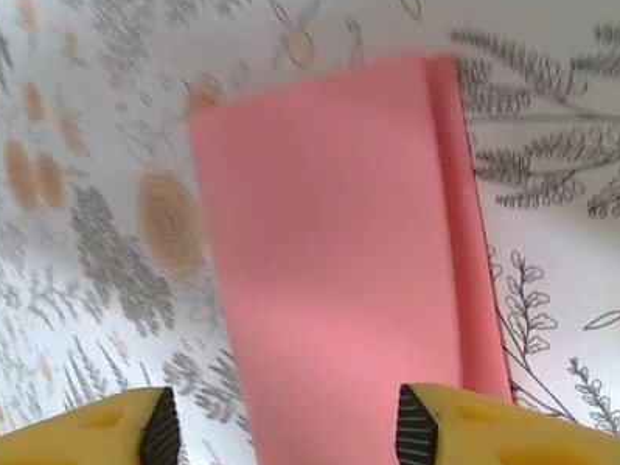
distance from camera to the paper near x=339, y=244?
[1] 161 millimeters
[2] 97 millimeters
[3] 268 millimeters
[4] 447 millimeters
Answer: 1
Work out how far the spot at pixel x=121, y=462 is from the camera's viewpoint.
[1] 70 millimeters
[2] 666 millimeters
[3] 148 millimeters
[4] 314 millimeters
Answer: 1
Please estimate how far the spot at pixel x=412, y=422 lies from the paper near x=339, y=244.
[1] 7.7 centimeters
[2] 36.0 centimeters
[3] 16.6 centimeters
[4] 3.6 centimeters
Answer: 1
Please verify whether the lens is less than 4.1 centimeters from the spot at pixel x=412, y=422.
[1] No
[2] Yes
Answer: 1
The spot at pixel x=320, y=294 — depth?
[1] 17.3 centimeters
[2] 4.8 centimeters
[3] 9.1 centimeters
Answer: 1
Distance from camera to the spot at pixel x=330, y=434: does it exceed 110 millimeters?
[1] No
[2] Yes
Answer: 2
